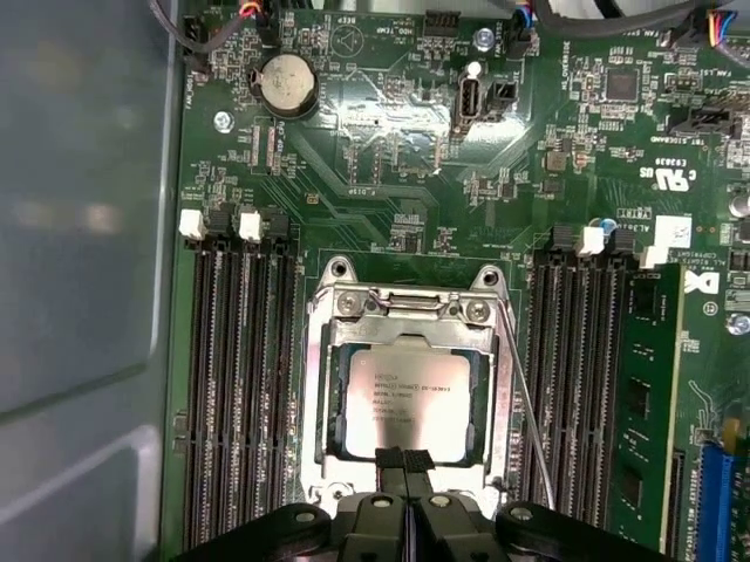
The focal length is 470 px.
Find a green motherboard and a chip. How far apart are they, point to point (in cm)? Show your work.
Green motherboard: pixel (600, 141), depth ~ 17.0 cm
Chip: pixel (621, 88), depth ~ 16.9 cm
Gap in the image plane ~ 2.1 cm
Depth gap = 17.0 - 16.9 = 0.1 cm
Straight-line distance = sqrt(gap in the image plane**2 + depth gap**2) = sqrt(2.1**2 + 0.1**2) = 2.1 cm
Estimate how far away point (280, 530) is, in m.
0.097
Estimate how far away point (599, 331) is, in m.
0.167
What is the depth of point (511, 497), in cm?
17.1
